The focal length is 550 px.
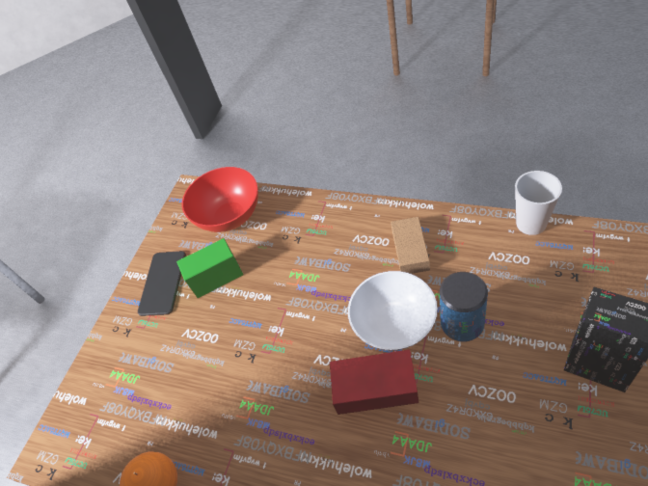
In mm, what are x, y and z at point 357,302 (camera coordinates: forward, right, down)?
(961, 59, 104)

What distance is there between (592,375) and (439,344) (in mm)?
237

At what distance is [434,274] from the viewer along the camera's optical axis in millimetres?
1003

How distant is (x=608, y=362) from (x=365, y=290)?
15.64 inches

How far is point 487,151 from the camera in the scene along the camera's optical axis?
6.694 feet

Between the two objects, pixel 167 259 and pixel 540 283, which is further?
pixel 167 259

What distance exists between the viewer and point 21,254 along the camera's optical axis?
7.125 ft

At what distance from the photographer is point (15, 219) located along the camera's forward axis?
7.536 ft

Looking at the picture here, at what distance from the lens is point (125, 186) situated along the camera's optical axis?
2293mm

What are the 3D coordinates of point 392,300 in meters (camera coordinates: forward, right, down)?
(0.981, 0.124, 0.103)

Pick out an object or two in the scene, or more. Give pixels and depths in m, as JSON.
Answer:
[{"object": "block", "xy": [209, 268], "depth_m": 1.025}, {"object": "box", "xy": [373, 382], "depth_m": 0.853}, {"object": "bowl", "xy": [221, 199], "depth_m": 1.206}]

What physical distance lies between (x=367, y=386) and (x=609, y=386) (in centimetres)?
36.9

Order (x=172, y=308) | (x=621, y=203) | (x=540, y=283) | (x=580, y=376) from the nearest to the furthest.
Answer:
(x=580, y=376) < (x=540, y=283) < (x=172, y=308) < (x=621, y=203)

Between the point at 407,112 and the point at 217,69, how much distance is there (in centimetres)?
100.1

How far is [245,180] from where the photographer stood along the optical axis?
1181mm

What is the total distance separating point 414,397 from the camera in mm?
848

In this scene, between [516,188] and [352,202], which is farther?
[352,202]

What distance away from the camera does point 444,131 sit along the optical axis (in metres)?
2.144
